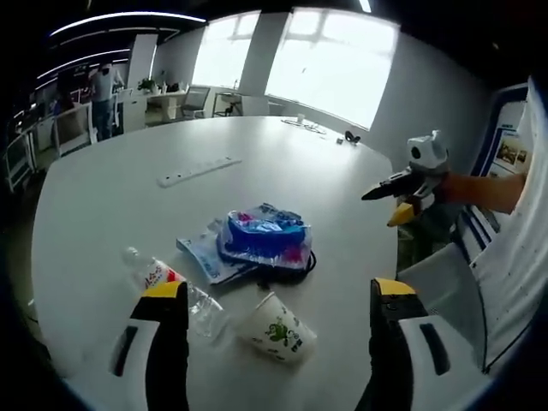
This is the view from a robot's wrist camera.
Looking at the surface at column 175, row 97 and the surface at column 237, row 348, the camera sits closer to the surface at column 237, row 348.
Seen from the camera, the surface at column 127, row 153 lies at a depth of 18.2 inches.
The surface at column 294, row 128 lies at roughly 50.5 inches from the camera.
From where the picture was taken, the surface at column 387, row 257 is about 15.1 inches away.
